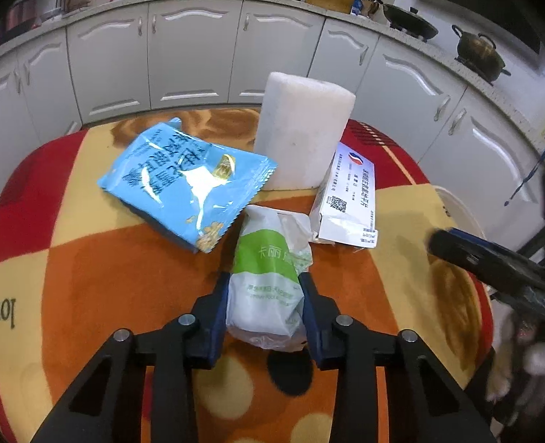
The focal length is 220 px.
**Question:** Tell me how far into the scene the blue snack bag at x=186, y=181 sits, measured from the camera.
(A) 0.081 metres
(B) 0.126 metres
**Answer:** (B) 0.126 metres

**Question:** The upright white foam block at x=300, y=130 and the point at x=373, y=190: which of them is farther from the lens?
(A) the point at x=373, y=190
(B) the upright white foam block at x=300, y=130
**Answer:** (A) the point at x=373, y=190

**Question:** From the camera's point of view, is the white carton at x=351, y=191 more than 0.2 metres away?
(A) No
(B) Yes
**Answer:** (A) No

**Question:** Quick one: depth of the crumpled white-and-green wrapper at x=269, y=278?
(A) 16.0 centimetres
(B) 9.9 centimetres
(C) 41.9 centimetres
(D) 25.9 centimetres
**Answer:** (B) 9.9 centimetres

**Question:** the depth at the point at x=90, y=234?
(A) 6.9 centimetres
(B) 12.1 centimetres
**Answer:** (B) 12.1 centimetres

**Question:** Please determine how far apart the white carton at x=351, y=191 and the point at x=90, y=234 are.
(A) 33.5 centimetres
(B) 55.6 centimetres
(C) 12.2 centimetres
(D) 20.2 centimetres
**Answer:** (D) 20.2 centimetres

